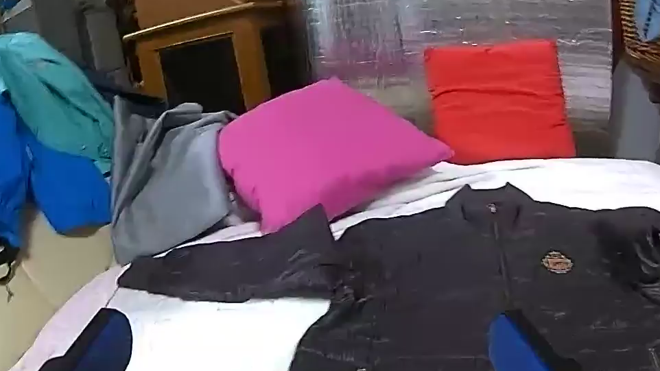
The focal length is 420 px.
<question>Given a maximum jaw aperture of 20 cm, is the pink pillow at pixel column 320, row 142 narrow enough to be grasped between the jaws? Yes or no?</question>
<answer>No.</answer>
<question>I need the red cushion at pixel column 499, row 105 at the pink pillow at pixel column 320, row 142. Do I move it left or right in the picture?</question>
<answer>Left.</answer>
